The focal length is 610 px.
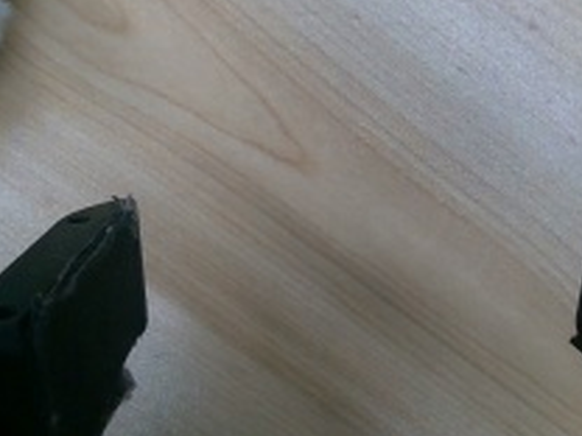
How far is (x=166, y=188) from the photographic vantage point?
0.134 m

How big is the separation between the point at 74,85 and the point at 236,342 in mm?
66

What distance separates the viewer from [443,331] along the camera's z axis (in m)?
0.138

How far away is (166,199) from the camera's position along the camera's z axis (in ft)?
0.440

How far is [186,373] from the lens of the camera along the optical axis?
0.136 meters

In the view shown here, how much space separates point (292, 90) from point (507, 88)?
49 millimetres

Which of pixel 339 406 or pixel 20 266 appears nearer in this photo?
pixel 20 266

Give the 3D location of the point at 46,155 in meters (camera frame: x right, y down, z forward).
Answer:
(-0.053, -0.014, 0.133)

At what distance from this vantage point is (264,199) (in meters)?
0.135

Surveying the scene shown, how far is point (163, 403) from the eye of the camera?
137 mm

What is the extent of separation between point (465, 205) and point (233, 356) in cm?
6.2

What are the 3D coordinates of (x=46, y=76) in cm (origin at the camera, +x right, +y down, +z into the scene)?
(-5.2, -3.0, 13.2)

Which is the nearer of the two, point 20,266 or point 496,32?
point 20,266

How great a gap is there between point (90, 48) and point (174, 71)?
0.018m

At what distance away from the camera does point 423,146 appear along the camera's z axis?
13.5cm

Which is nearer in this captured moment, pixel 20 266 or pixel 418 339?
pixel 20 266

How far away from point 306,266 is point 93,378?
0.064 meters

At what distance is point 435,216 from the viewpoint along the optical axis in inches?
5.37

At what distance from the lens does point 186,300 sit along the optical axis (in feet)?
0.445

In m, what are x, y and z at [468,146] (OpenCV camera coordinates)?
(0.040, -0.016, 0.136)

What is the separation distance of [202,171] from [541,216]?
77 millimetres
